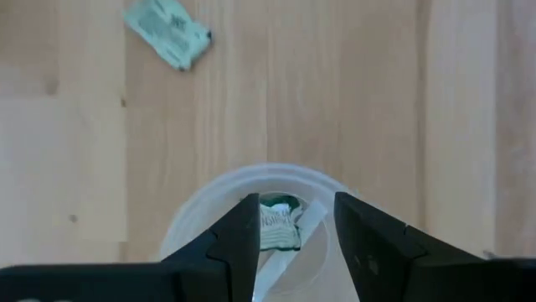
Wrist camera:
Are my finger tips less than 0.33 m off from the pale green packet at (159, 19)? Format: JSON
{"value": true}

